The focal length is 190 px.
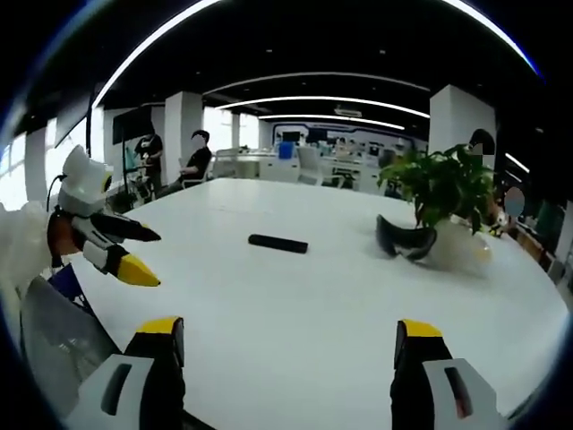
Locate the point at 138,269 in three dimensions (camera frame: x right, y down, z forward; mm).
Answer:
(-151, 39, 145)

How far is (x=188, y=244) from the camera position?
1.481ft

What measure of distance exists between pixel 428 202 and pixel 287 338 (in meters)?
0.446

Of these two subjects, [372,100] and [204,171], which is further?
[372,100]

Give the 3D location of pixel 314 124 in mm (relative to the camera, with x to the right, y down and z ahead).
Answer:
(814, -3175, 4932)

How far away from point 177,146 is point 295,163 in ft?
8.462

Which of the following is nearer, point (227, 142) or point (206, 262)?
point (206, 262)

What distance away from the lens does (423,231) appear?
16.16 inches

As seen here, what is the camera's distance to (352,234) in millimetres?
530

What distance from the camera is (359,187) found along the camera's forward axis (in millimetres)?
2495

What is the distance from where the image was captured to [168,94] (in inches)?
110.69

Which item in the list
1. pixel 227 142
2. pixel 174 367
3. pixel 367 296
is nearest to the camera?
pixel 174 367

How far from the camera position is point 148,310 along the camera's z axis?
0.789 ft

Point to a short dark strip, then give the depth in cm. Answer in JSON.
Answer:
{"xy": [277, 243], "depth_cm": 45.9}

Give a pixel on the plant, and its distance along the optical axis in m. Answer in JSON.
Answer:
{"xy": [445, 186], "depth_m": 0.320}

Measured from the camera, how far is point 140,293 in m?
0.270

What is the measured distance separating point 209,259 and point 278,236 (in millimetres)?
194

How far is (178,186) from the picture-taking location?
1955 mm

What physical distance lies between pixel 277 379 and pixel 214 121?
5870 mm
